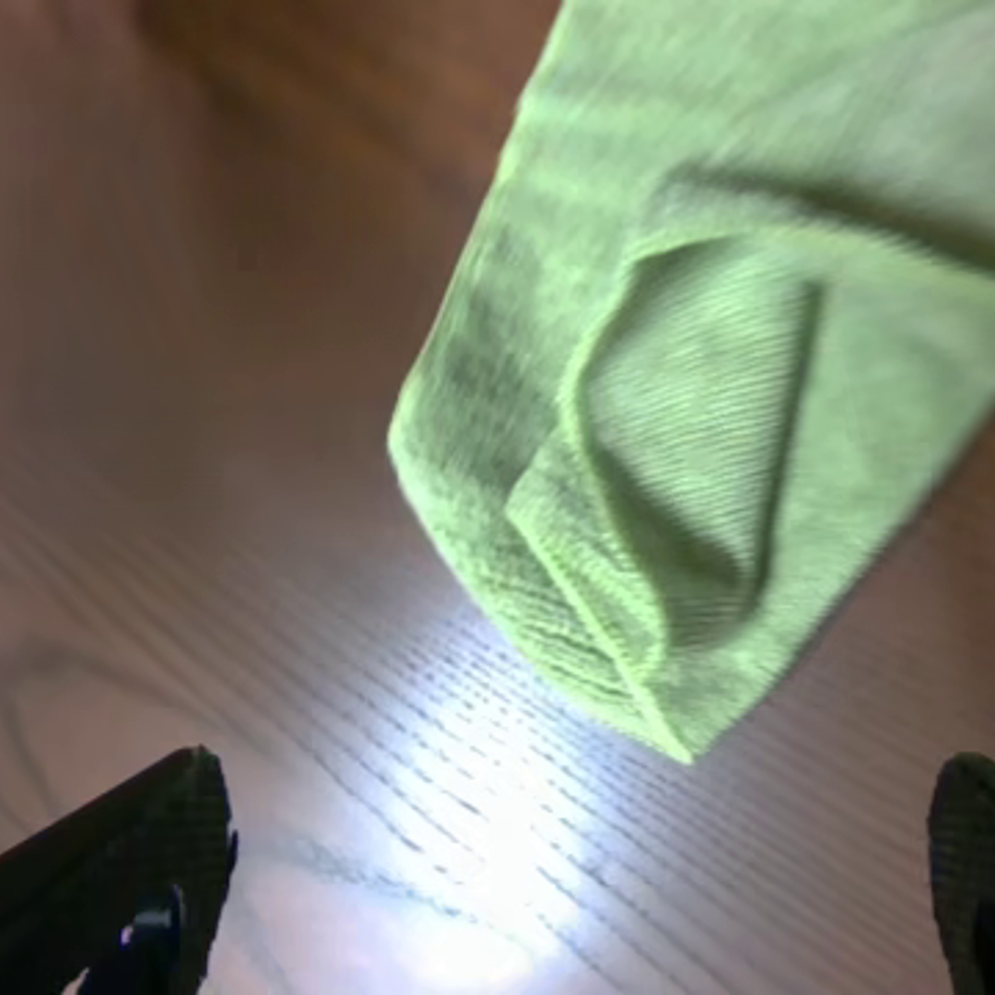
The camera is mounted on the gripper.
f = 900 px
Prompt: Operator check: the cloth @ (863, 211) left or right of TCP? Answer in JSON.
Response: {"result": "right"}

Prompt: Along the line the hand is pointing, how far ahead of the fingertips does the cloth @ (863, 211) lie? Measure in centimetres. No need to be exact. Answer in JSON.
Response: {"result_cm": 16}

